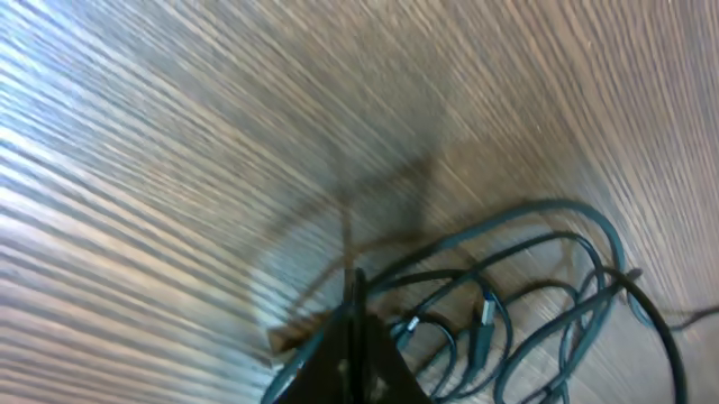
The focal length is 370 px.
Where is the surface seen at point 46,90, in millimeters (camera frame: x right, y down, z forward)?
(-77, -28, 88)

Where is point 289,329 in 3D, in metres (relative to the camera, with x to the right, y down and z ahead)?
(-0.030, 0.053, 0.153)

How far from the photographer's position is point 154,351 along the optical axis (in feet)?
0.45

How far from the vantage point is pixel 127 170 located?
10.3 cm

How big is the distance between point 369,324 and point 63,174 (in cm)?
9.1

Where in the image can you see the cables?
[528,279]

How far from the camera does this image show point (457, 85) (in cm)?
12.0

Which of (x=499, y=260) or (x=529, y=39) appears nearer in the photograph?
(x=529, y=39)

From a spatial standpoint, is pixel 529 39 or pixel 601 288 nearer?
pixel 529 39

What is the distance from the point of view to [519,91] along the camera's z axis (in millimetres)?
129

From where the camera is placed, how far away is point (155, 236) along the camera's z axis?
0.377 ft

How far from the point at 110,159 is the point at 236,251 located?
0.05m

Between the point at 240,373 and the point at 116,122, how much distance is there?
0.374 ft

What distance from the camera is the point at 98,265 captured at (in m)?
0.11

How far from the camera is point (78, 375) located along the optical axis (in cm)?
13.3

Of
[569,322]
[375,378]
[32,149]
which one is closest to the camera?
[375,378]

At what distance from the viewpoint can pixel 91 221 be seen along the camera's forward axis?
107mm
